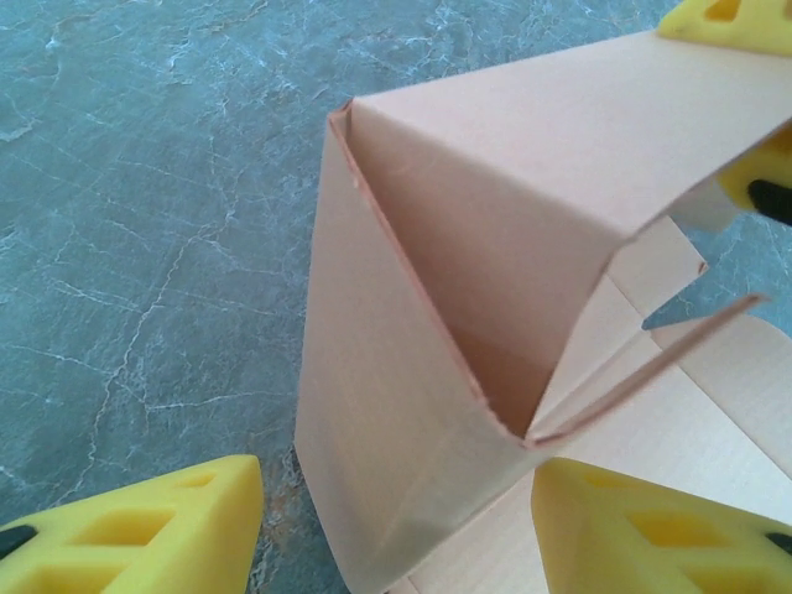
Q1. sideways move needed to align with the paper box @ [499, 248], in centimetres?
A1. Right: 1.0 centimetres

